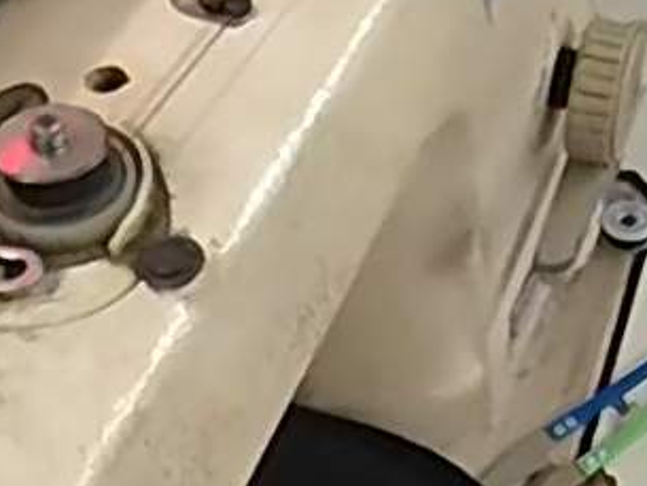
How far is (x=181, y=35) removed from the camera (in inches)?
10.84

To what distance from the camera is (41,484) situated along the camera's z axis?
0.211 m

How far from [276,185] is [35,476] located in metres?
0.076

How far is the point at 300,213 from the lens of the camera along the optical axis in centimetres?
26.3

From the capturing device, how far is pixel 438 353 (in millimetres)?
429

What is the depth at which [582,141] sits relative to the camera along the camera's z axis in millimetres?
416

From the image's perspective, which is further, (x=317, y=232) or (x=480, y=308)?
(x=480, y=308)

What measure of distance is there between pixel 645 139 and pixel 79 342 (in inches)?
15.22

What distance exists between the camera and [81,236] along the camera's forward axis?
239mm

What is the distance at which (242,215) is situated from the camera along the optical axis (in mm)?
251

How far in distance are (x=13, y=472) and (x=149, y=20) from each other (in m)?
0.106

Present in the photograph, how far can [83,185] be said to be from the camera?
242 millimetres

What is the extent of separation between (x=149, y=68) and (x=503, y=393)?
0.247m

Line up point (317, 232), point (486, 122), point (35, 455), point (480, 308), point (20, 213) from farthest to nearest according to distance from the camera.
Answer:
1. point (480, 308)
2. point (486, 122)
3. point (317, 232)
4. point (20, 213)
5. point (35, 455)

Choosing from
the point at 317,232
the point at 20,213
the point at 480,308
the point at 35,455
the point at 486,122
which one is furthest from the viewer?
the point at 480,308

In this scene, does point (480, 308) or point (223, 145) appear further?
point (480, 308)

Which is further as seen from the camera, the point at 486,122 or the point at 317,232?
the point at 486,122

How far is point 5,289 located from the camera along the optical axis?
0.232 meters

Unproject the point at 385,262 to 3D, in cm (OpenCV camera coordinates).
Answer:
(1.8, 0.6, 38.1)

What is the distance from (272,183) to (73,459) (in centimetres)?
7.0

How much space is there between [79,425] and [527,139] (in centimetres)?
23.2

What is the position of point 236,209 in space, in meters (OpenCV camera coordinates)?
(-0.016, -0.006, 0.251)

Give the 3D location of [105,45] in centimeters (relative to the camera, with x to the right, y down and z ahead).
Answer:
(-4.3, -3.9, 27.4)
